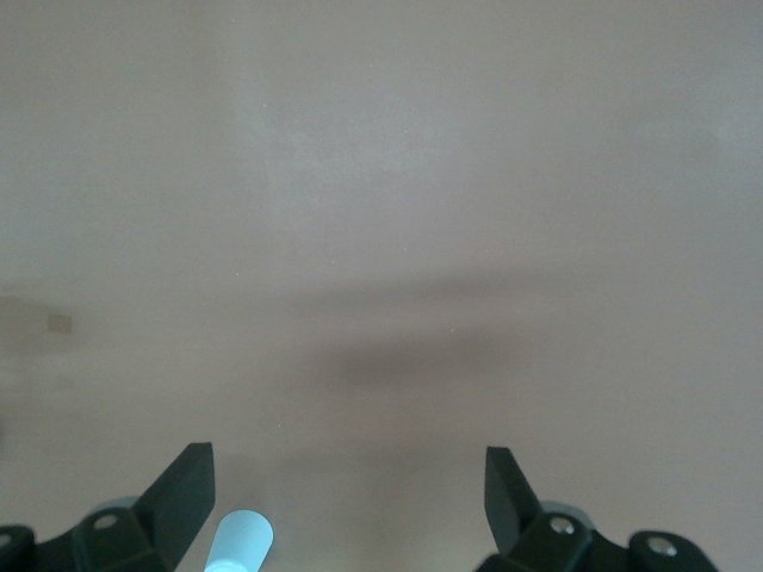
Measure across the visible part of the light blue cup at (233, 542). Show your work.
Physical span ≈ 6.9 cm
Edge pixels: (215, 537), (267, 552)
Span in the image = √((267 - 215)² + (552 - 537)²) = 54 px
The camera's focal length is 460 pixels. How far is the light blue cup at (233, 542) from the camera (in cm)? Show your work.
Depth = focal length × physical span / span in the image = 460 × 6.9 / 54 = 58.8 cm
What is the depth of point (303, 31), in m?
0.523
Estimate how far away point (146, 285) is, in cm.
57.0
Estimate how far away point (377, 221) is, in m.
0.560
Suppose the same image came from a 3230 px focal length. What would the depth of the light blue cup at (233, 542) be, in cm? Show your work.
Depth = focal length × physical span / span in the image = 3230 × 6.9 / 54 = 412.7 cm
